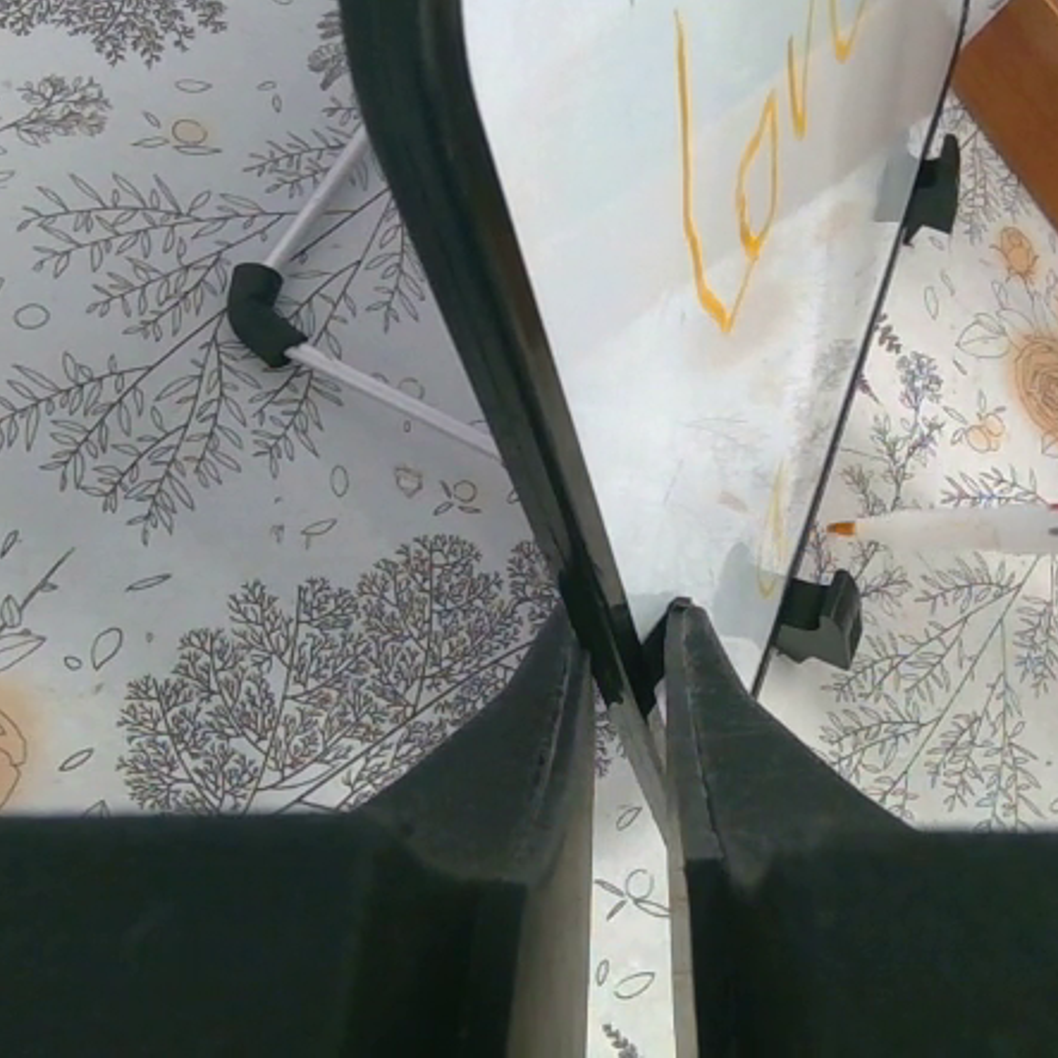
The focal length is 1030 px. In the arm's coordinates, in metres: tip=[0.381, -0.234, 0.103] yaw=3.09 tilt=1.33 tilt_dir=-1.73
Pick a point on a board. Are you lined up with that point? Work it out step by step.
Board: pixel (755, 151)
Where the gripper would land if lowered vertically: (461, 744)
Gap right in the picture ≈ 0.000 m
Gap up in the picture ≈ 0.056 m
Picture right, in the arm's axes = (cos(yaw), sin(yaw)) = (cos(3.09), sin(3.09)) = (-0.999, 0.052)
Picture up, in the arm's axes = (-sin(yaw), cos(yaw)) = (-0.052, -0.999)
Move = gap right * picture right + gap up * picture up = 0.000 * (-0.999, 0.052) + 0.056 * (-0.052, -0.999) = (-0.003, -0.056) m
Target = tip + move = (0.381, -0.234) + (-0.003, -0.056) = (0.378, -0.290) m
Length of the move = sqrt((-0.003)^2 + (-0.056)^2) = 0.056 m
Lined up (within 0.02 m)? 0.056 >= 0.02, so no
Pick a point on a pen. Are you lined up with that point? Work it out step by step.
Pen: pixel (1018, 529)
Where the gripper would land if lowered vertically: (461, 744)
Gap right in the picture ≈ 0.086 m
Gap up in the picture ≈ 0.034 m
Picture right, in the arm's axes = (cos(yaw), sin(yaw)) = (cos(3.09), sin(3.09)) = (-0.999, 0.052)
Picture up, in the arm's axes = (-sin(yaw), cos(yaw)) = (-0.052, -0.999)
Move = gap right * picture right + gap up * picture up = 0.086 * (-0.999, 0.052) + 0.034 * (-0.052, -0.999) = (-0.088, -0.029) m
Target = tip + move = (0.381, -0.234) + (-0.088, -0.029) = (0.293, -0.263) m
Length of the move = sqrt((-0.088)^2 + (-0.029)^2) = 0.093 m
Lined up (within 0.02 m)? 0.093 >= 0.02, so no
